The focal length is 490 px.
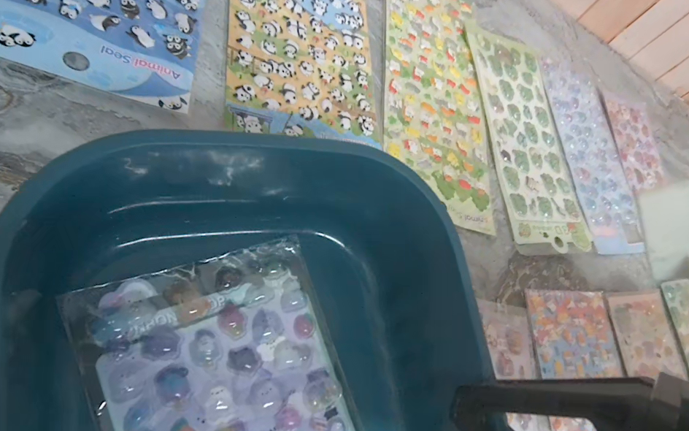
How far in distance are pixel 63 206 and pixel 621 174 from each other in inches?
18.16

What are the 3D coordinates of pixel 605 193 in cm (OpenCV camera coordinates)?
(24.8, -1.9, 42.9)

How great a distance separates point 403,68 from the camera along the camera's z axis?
35.6cm

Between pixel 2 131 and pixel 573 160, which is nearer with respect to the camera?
pixel 2 131

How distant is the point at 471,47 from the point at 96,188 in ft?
1.005

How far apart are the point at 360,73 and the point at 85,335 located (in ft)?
0.695

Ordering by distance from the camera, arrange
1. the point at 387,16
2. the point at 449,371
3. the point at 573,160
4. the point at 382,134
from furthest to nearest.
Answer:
the point at 573,160 > the point at 387,16 > the point at 382,134 > the point at 449,371

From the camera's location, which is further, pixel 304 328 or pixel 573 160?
pixel 573 160

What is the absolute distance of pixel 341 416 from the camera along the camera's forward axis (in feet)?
0.762

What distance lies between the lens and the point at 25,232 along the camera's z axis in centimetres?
17.4

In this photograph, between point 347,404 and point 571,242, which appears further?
point 571,242

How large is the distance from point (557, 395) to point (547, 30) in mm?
424

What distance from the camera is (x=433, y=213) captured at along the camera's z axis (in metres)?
0.228

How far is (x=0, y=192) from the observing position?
223 mm

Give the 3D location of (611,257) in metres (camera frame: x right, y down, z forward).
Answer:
(0.239, 0.036, 0.402)

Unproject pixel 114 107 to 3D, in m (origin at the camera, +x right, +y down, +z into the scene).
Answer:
(-0.102, -0.046, 0.254)

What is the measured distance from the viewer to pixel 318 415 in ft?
0.749

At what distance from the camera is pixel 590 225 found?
0.400m

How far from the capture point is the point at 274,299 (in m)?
0.241

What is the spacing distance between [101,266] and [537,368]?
0.851ft

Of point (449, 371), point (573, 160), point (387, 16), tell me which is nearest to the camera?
point (449, 371)

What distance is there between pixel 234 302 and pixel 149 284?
34 mm

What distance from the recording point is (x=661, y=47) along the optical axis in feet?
1.902
